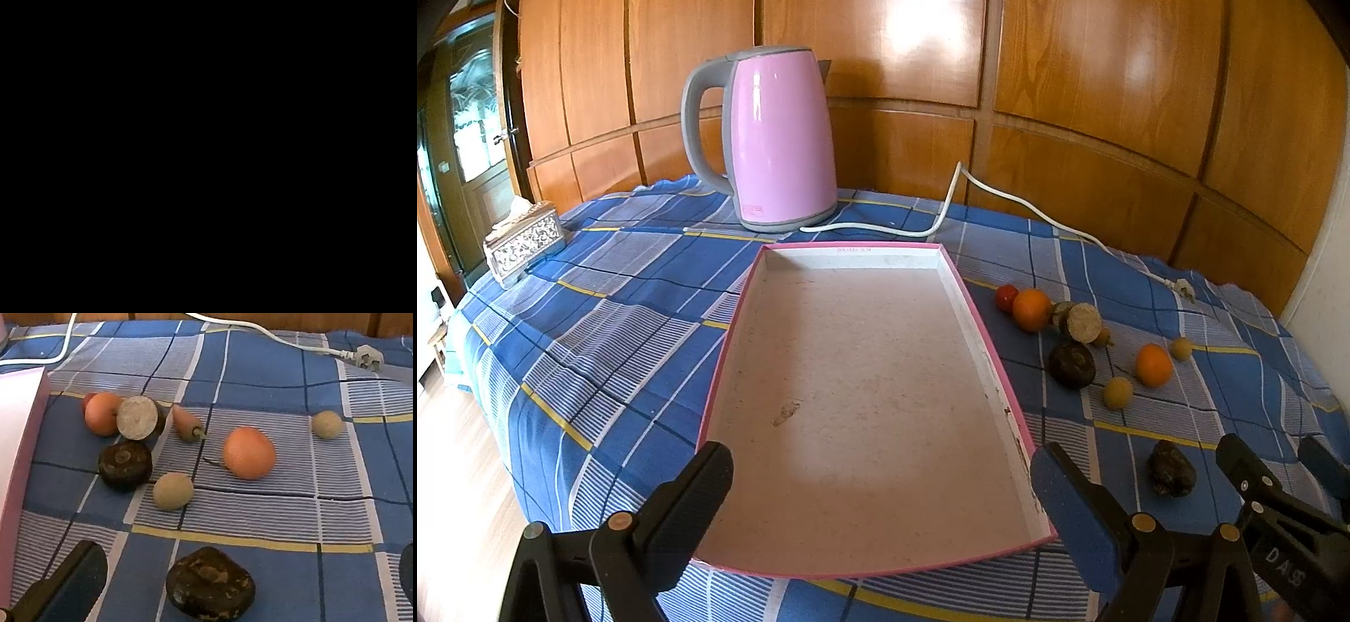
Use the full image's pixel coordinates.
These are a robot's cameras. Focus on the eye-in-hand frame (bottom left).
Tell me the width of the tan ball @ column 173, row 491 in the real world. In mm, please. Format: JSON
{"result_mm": 29}
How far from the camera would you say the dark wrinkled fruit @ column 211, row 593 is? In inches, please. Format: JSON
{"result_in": 6.6}
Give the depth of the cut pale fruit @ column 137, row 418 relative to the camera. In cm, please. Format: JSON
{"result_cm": 26.8}
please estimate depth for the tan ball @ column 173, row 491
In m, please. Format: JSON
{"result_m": 0.238}
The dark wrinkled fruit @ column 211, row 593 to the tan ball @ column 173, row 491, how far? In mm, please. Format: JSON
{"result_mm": 89}
